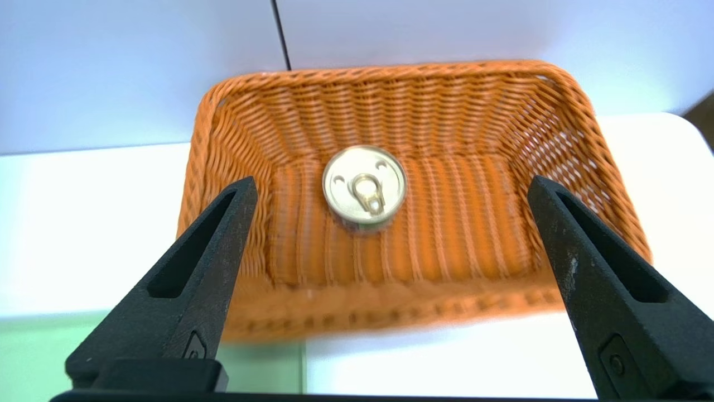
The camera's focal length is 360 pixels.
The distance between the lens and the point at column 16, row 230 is 32.6 cm.
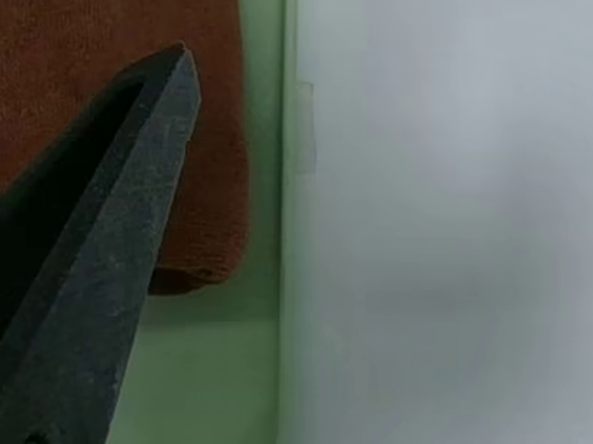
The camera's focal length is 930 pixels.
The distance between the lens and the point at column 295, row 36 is 30.5 cm.
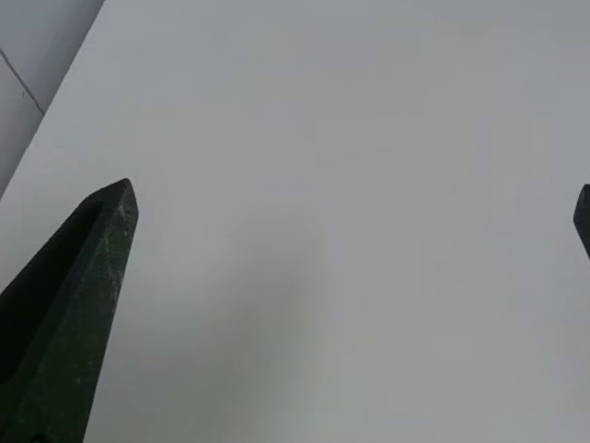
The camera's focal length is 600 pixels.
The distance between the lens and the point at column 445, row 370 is 26.9 cm.
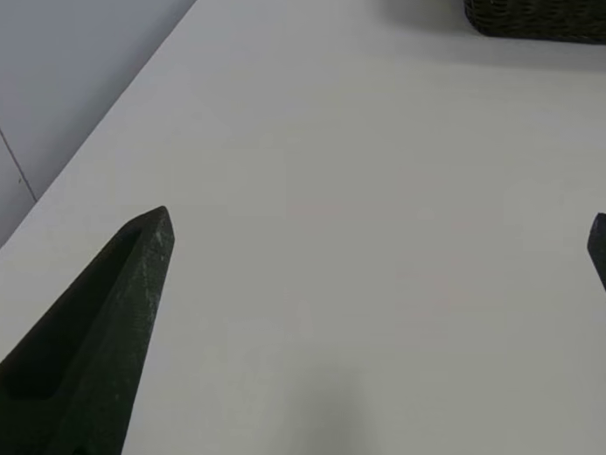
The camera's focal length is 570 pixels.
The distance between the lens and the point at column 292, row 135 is 38.1 cm.
